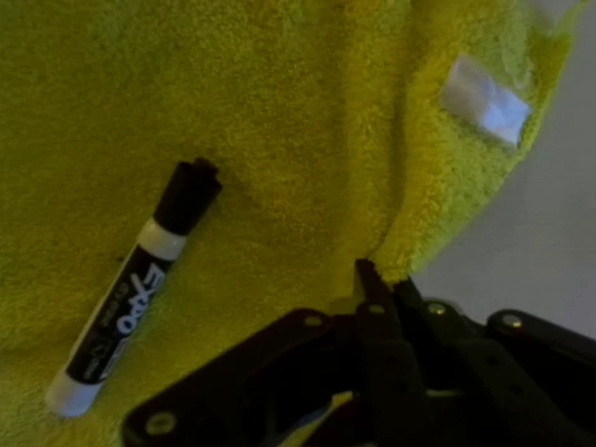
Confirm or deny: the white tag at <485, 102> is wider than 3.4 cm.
No
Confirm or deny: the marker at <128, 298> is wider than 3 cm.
No
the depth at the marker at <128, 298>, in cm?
Maybe 17.2 cm.
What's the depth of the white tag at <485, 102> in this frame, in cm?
Estimated at 14.5 cm.
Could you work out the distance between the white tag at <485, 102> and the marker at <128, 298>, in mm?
Roughly 143 mm in a straight line.
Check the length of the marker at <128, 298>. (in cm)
11.7 cm or so.
